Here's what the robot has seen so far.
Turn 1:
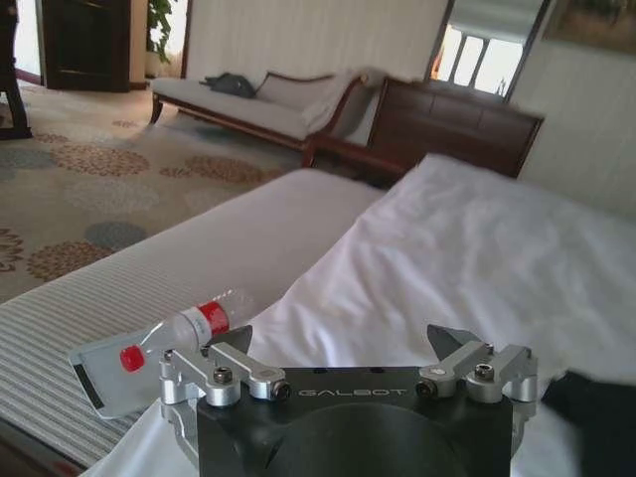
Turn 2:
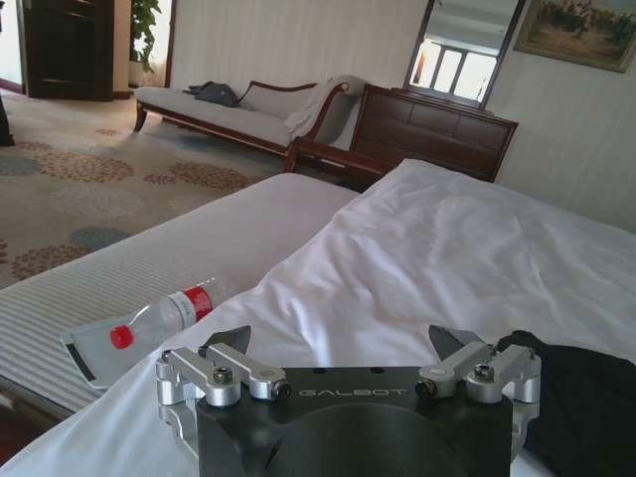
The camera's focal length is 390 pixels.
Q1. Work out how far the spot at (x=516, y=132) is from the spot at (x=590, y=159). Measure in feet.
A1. The Euclidean distance from the spot at (x=516, y=132) to the spot at (x=590, y=159) measures 2.0 feet.

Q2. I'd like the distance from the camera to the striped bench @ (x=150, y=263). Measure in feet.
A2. The striped bench @ (x=150, y=263) lies at roughly 2.6 feet from the camera.

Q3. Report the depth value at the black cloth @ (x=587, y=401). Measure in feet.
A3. The black cloth @ (x=587, y=401) sits 1.4 feet from the camera.

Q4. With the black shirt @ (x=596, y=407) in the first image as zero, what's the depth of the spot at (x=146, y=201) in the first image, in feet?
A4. From the viewpoint, the spot at (x=146, y=201) in the first image is farther than the black shirt @ (x=596, y=407) in the first image by approximately 5.4 feet.

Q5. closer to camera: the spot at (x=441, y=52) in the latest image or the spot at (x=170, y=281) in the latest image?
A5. Between the spot at (x=441, y=52) in the latest image and the spot at (x=170, y=281) in the latest image, the one closer to the camera is the spot at (x=170, y=281) in the latest image.

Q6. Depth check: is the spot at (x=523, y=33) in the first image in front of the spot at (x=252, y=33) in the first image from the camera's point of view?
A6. yes

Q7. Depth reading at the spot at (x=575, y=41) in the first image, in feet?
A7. The spot at (x=575, y=41) in the first image has a depth from the camera of 9.2 feet.

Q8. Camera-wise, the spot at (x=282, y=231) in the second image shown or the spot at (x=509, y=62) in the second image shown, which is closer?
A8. In the depth comparison of the spot at (x=282, y=231) in the second image shown and the spot at (x=509, y=62) in the second image shown, the closer one is the spot at (x=282, y=231) in the second image shown.

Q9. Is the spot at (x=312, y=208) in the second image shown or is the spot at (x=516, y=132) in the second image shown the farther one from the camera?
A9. Looking at the spot at (x=312, y=208) in the second image shown and the spot at (x=516, y=132) in the second image shown, the one further back is the spot at (x=516, y=132) in the second image shown.

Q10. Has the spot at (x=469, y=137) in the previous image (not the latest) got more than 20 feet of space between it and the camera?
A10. no

